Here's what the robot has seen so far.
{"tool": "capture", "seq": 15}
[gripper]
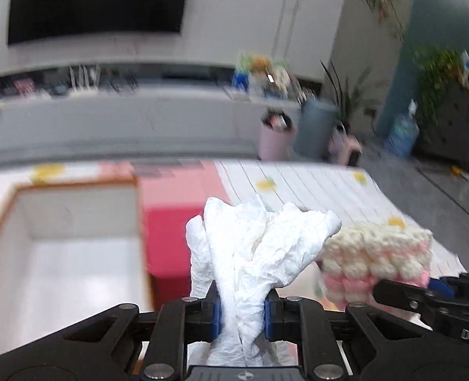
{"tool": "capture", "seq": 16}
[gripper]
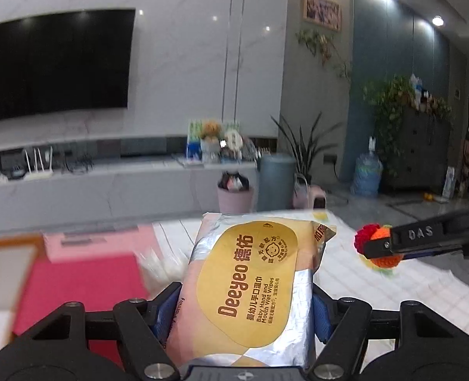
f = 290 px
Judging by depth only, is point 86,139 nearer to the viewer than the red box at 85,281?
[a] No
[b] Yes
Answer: a
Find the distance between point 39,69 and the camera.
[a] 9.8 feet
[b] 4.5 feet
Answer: b
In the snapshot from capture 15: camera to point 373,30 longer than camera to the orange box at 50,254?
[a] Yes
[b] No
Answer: a
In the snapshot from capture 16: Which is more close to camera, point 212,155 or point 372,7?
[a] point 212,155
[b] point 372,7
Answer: a
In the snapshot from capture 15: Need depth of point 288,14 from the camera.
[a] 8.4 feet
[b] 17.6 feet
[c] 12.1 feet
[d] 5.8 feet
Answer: d
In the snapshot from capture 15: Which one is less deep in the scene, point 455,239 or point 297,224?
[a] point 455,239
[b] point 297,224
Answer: b
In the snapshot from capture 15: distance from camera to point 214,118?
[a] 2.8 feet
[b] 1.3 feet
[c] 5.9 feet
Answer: c
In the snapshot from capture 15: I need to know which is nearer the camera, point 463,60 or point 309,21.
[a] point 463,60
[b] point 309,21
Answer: b
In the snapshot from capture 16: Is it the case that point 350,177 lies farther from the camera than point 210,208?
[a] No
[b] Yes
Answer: b
